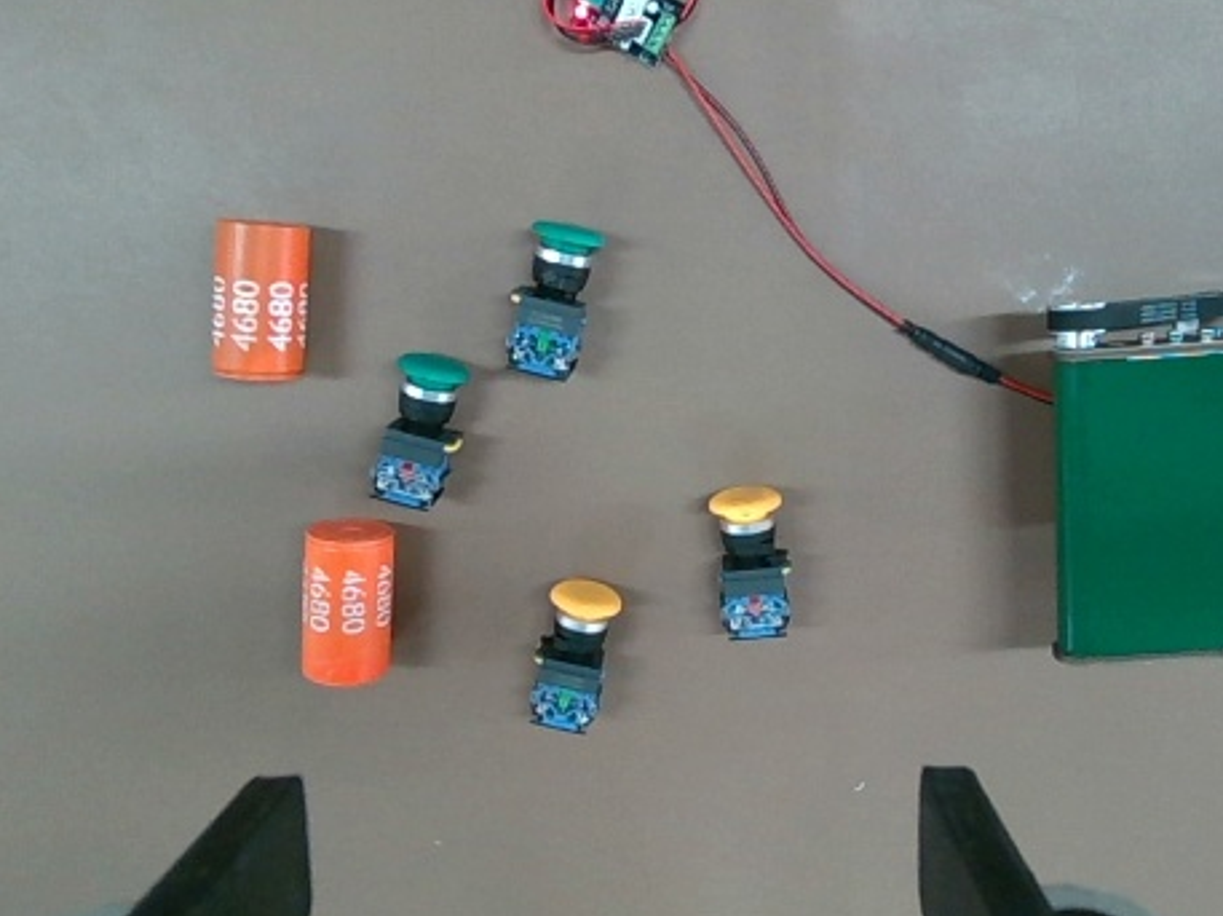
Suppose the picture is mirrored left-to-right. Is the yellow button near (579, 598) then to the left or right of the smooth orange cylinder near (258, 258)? left
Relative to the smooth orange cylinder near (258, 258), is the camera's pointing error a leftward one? no
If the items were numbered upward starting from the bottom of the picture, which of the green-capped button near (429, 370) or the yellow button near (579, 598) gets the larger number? the green-capped button
